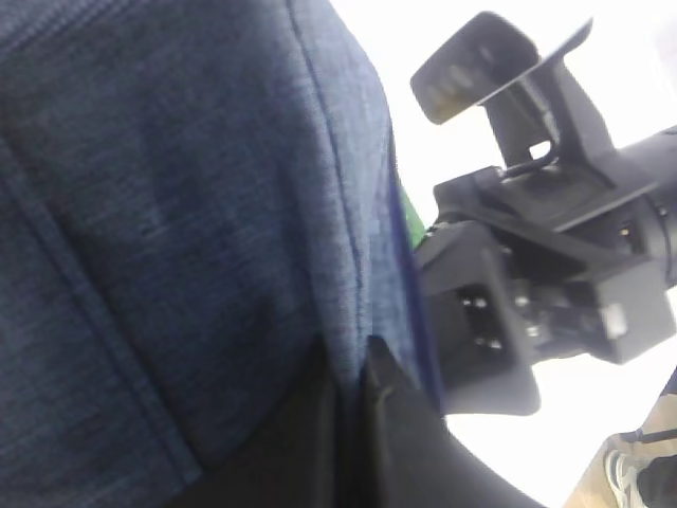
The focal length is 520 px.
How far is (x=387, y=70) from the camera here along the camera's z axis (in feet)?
1.381

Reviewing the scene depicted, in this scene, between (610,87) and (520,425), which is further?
(610,87)

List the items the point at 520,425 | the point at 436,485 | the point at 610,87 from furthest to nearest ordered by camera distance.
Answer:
the point at 610,87 → the point at 520,425 → the point at 436,485

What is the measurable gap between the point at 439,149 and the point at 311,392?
36.8 cm

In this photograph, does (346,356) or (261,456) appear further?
(346,356)

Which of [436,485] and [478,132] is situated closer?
[436,485]

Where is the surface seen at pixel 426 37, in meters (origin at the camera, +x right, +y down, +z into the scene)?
(0.076, -0.172, 0.452)

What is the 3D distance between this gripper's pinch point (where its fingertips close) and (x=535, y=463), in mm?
363

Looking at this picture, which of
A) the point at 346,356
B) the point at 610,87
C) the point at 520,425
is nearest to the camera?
the point at 346,356

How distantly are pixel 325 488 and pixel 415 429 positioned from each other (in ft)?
0.064

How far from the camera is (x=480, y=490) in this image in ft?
0.208

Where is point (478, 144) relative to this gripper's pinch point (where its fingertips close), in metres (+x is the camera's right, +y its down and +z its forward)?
(0.121, -0.113, 0.338)

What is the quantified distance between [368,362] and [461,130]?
1.253 feet

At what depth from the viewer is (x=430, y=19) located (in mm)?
456

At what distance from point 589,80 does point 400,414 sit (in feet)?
1.947

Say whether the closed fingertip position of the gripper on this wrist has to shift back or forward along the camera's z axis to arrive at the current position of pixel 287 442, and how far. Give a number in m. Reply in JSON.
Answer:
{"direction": "back", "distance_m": 0.045}

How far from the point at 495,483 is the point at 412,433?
0.61 inches

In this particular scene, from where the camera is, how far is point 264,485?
65 millimetres

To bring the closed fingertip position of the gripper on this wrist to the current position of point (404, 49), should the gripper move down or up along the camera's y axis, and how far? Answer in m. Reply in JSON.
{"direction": "up", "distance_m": 0.187}

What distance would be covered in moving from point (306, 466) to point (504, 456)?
379 millimetres

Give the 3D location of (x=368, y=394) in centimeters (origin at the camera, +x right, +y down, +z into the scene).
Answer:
(0.5, 2.7, 9.1)

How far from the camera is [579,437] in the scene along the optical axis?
446 mm

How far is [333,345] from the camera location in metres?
0.108

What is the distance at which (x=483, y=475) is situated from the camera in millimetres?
67

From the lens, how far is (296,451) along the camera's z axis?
0.073m

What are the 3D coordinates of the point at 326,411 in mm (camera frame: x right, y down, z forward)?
(-2, 28, 85)

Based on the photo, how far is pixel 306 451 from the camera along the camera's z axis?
7.3 cm
